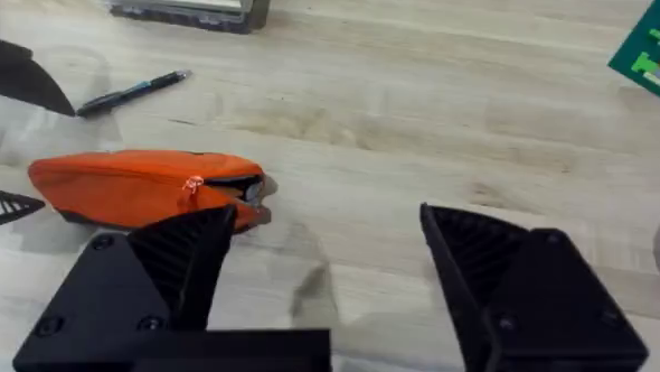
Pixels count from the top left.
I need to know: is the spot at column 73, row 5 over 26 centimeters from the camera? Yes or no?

yes

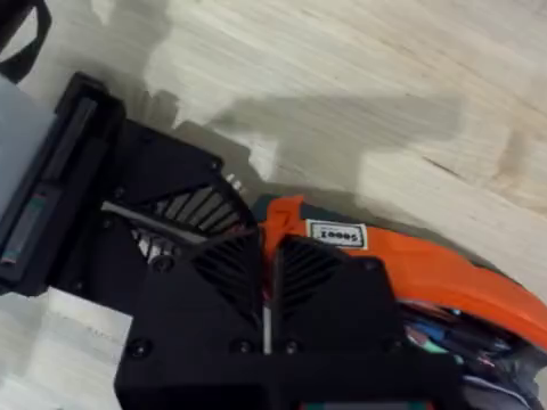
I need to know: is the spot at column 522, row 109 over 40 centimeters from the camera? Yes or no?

no

